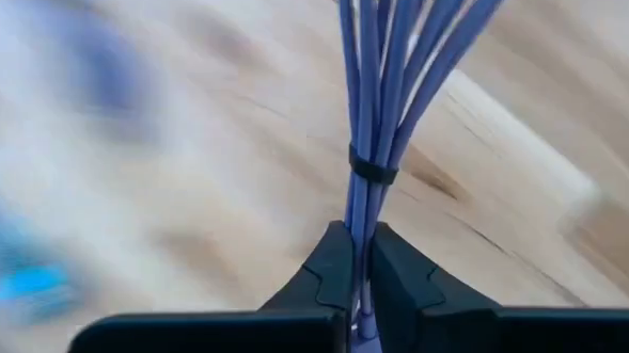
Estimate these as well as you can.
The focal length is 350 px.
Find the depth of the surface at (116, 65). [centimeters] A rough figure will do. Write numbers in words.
Twenty-one centimetres
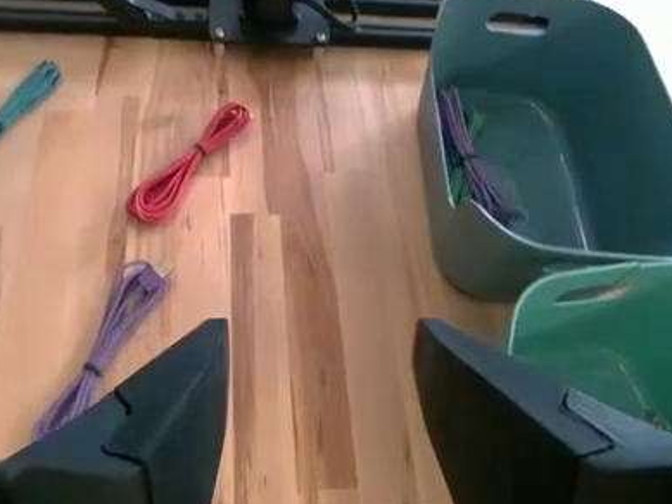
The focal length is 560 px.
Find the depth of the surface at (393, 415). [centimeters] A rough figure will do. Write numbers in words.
Forty-four centimetres
